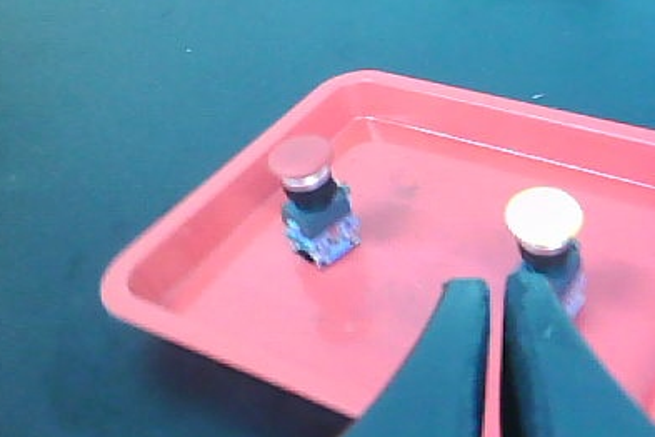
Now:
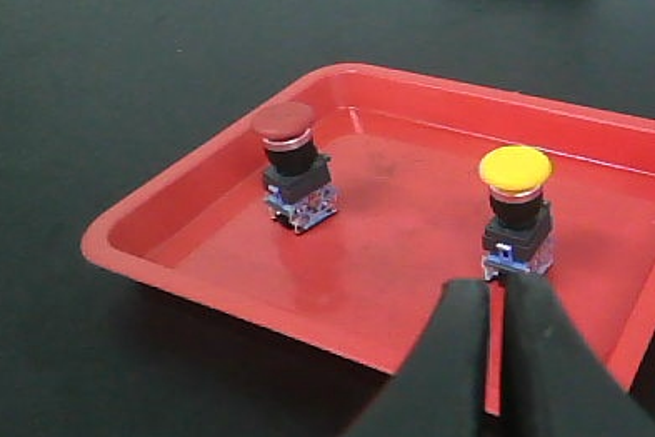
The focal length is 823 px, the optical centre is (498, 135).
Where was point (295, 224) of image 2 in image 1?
[317, 258]
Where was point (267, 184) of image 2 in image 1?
[286, 218]
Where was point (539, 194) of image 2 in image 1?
[568, 245]
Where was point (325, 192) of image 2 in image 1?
[346, 224]
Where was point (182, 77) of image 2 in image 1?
[192, 82]
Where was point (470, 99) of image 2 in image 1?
[492, 112]
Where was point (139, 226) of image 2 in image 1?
[157, 267]
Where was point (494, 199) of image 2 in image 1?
[523, 248]
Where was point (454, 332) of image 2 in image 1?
on the gripper
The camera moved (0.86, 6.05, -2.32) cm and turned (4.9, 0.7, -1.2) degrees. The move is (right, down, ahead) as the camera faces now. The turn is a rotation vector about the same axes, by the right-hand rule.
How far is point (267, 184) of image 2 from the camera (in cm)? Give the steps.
Same point in image 1: (286, 218)
Lens distortion: small
Without the rotation = (286, 218) rotated by (-4.9, -0.7, 1.2) degrees = (270, 286)
Parallax in y = 286 - 184 = 102 px
Pixels from centre = 286 - 135 = 151 px
Depth = (focal length · move down - pixels from centre · move ahead) / parallax = (823 · 6.05 - 151 · (-2.32)) / 102 = (4979.15 - (-350.32)) / 102 = 5329.47 / 102 = 52.2 cm
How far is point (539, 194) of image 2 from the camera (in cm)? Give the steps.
Same point in image 1: (568, 245)
Lens distortion: small
Without the rotation = (568, 245) rotated by (-4.9, -0.7, 1.2) degrees = (556, 319)
Parallax in y = 319 - 194 = 125 px
Pixels from centre = 319 - 135 = 184 px
Depth = (focal length · move down - pixels from centre · move ahead) / parallax = (823 · 6.05 - 184 · (-2.32)) / 125 = (4979.15 - (-426.88)) / 125 = 5406.03 / 125 = 43.2 cm
